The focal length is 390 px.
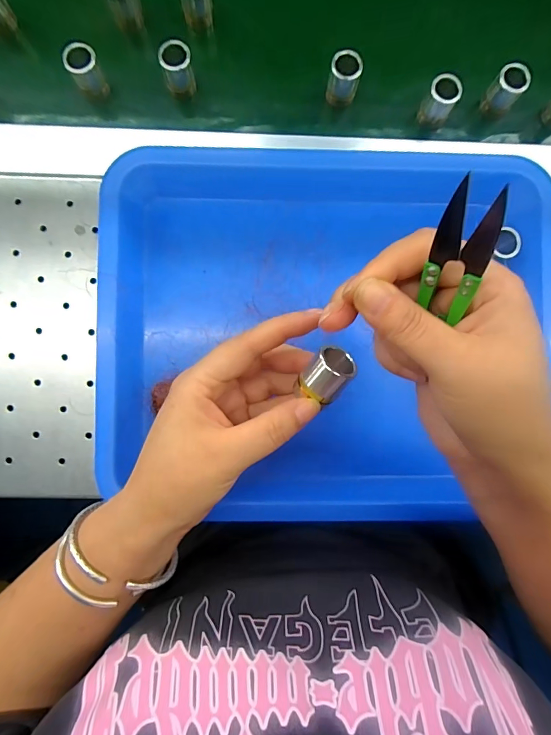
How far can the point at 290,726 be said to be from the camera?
0.560ft

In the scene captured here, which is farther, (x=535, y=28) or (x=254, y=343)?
(x=535, y=28)

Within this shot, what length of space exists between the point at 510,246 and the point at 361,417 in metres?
0.163

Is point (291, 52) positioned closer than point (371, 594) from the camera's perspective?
No

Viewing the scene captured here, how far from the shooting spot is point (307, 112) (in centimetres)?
31.9

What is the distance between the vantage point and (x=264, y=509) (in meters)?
0.307

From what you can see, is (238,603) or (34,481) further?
(34,481)

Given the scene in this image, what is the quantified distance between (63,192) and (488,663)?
40.4 centimetres

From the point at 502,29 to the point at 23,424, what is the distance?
50.3cm

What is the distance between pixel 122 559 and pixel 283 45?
0.385m

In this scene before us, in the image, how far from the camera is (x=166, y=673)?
19.5 cm

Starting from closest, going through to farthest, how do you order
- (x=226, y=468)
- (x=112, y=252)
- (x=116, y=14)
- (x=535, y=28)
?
1. (x=226, y=468)
2. (x=112, y=252)
3. (x=116, y=14)
4. (x=535, y=28)

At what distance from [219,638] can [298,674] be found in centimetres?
4.5

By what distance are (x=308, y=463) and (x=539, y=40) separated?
39.9 cm

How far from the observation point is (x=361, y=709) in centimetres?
18.2

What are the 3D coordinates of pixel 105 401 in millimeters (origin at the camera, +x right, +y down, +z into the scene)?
(-116, 23, 267)

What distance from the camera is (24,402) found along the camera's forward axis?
297 mm

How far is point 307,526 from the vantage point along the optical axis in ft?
1.139

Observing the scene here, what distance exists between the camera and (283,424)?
19.6 cm

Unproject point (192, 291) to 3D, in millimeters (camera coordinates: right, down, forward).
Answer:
(-62, -57, 294)

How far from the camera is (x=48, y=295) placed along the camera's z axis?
0.298 metres

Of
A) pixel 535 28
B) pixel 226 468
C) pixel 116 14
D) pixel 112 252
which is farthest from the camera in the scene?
pixel 535 28

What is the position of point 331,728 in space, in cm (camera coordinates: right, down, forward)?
(2.5, 16.0, 17.4)
